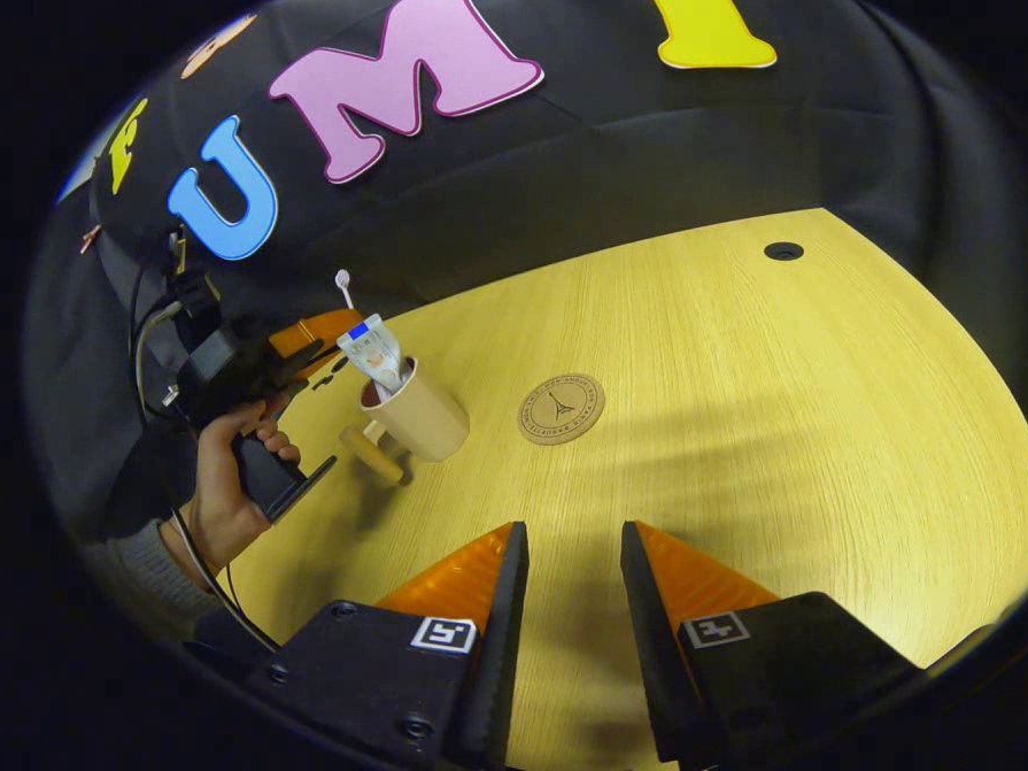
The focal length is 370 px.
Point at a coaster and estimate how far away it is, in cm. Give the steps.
Pixel: (561, 407)
Edge pixels: (521, 429), (601, 389)
Size in pixels = √((601 − 521)² + (429 − 389)²) = 89 px
Real size ≈ 9.0 cm
Depth = focal length × real size ÷ size in pixels = 370 × 9.0 ÷ 89 = 37.4 cm
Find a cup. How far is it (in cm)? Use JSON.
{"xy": [423, 418], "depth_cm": 34.1}
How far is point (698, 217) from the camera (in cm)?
51.2
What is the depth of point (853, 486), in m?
0.177
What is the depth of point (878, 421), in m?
0.200
